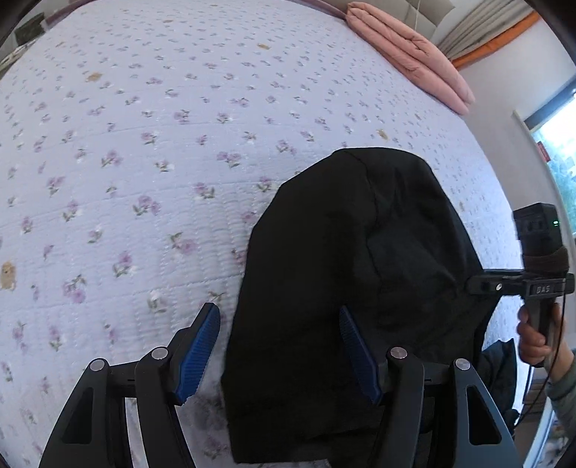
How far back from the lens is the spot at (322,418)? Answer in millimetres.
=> 97 mm
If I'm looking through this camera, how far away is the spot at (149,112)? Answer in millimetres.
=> 149 mm
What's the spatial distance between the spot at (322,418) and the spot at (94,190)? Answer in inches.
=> 7.8 in
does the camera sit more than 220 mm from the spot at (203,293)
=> no
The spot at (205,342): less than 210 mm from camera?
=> yes
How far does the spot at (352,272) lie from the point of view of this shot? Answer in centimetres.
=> 12.4 cm
